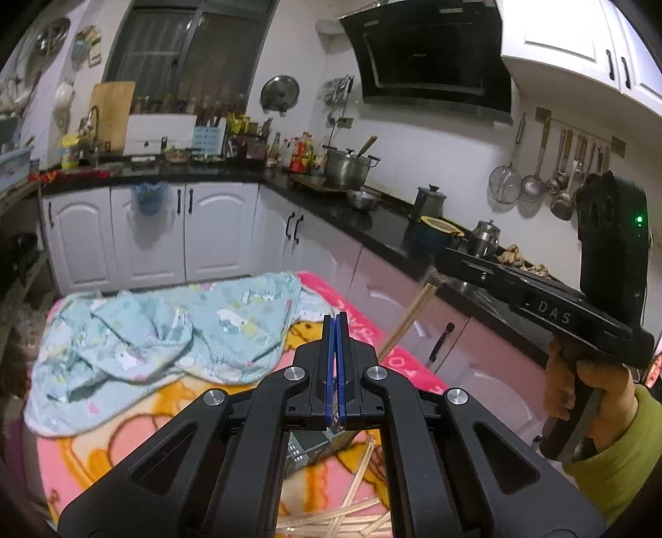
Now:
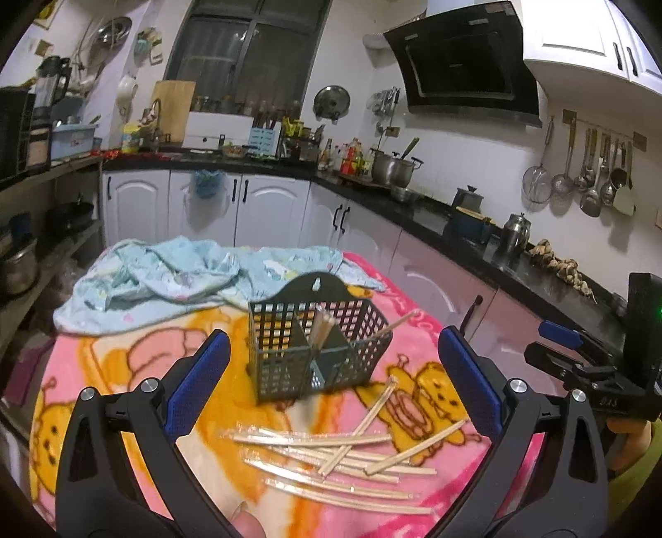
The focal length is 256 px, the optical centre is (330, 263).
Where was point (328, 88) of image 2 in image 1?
[276, 78]
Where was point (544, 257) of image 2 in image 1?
[514, 265]
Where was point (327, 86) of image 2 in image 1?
[276, 77]
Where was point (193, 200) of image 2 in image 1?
[137, 217]
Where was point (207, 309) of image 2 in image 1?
[169, 385]
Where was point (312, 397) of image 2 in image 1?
[298, 473]
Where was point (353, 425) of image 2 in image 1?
[342, 494]
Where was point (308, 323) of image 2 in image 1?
hidden
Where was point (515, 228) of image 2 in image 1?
[484, 237]
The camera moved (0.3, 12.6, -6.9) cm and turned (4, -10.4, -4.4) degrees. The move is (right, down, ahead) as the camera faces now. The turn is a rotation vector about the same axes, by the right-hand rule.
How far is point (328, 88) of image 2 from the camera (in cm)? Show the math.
Match in image 1: (276, 78)
Lens distortion: too large to triangulate
Depth ≈ 165.2 cm
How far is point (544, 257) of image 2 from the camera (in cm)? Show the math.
Match in image 1: (514, 265)
Lens distortion: too large to triangulate
Depth ≈ 65.2 cm
